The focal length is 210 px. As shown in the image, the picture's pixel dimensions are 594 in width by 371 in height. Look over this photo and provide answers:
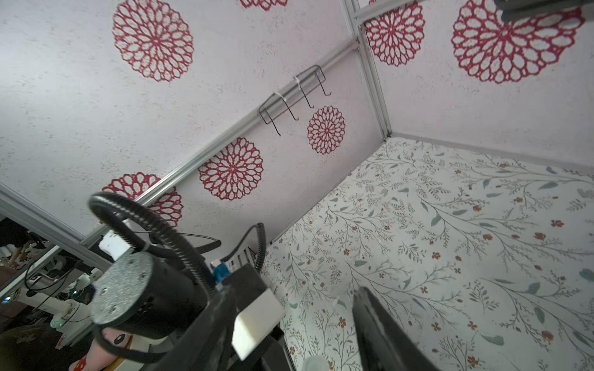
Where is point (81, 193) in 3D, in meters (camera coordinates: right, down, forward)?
(-0.557, 0.033, 0.539)

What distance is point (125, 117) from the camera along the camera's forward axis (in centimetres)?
53.0

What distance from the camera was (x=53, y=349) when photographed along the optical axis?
2.974ft

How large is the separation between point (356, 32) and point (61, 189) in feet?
3.118

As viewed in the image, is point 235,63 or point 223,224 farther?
point 223,224

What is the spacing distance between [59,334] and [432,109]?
5.741 ft

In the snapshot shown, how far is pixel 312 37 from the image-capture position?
667mm

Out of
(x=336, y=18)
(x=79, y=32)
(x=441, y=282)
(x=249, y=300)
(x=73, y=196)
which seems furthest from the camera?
(x=336, y=18)

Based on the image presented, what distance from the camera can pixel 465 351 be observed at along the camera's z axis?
1.111 feet

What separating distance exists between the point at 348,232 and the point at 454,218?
0.261m

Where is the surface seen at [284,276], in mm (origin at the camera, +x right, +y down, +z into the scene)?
(-32, 270, 621)

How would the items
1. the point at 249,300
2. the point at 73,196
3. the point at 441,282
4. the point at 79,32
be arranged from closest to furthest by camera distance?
the point at 249,300, the point at 441,282, the point at 79,32, the point at 73,196

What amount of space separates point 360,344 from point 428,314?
42.3 cm

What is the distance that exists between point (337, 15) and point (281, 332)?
2.676 feet

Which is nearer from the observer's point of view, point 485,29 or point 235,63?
point 485,29

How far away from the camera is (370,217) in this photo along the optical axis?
2.024ft

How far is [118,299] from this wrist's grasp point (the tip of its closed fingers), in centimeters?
17.1

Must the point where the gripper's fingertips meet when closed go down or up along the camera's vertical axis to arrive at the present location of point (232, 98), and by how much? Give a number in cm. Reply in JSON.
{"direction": "up", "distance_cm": 28.1}

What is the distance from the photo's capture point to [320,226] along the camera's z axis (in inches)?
27.30

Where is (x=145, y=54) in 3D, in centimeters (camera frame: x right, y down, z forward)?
(-36.8, -29.1, 50.9)

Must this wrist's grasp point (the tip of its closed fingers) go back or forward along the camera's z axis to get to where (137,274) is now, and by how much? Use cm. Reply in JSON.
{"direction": "forward", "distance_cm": 8.8}

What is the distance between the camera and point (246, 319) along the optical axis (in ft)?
0.443

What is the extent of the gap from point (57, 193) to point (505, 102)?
113.1 cm

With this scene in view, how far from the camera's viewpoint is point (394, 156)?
0.753 m

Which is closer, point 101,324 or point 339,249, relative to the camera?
point 101,324

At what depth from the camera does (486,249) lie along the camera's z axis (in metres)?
0.421

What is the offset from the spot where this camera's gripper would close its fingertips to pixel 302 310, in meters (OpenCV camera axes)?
(0.020, 0.256, 0.426)
